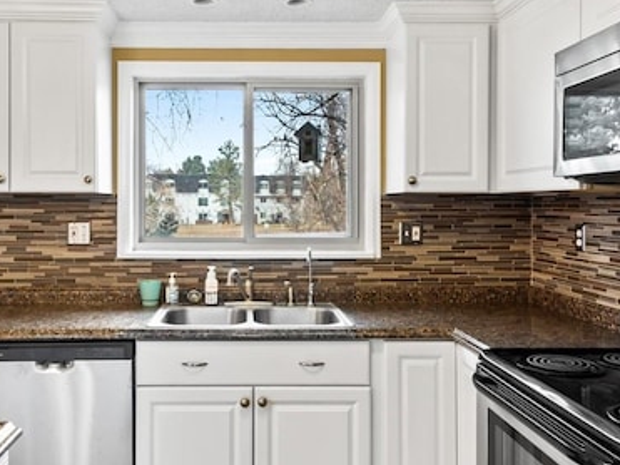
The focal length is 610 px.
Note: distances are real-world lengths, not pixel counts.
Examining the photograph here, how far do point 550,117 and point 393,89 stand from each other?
2.49ft

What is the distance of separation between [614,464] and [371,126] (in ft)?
6.49

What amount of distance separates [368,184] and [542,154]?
88cm

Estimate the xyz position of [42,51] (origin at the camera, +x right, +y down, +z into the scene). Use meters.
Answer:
(-1.14, -0.77, 2.50)

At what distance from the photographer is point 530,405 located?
5.43ft

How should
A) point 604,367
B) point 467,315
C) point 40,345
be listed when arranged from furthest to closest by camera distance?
point 467,315
point 40,345
point 604,367

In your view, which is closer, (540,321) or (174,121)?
(540,321)

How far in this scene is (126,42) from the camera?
283cm

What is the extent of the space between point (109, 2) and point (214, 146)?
846mm

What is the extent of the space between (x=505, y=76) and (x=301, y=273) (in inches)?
49.0

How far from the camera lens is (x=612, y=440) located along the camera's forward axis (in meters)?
1.30

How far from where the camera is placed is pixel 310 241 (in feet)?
10.1

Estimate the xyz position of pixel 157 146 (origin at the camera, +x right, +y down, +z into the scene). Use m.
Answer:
(-0.77, -0.43, 3.01)

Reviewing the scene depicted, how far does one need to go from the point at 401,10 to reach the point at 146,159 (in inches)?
54.5

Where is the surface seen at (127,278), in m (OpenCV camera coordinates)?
(-0.87, 0.22, 2.87)

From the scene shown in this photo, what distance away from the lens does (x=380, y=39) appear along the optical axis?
2.96 meters

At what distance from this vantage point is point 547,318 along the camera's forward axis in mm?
2650

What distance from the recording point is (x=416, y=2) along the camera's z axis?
2631 millimetres

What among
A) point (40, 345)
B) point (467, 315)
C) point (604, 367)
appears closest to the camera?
point (604, 367)

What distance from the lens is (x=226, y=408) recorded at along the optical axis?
229 centimetres

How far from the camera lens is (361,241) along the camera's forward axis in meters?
3.07

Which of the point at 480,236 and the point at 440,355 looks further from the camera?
the point at 480,236
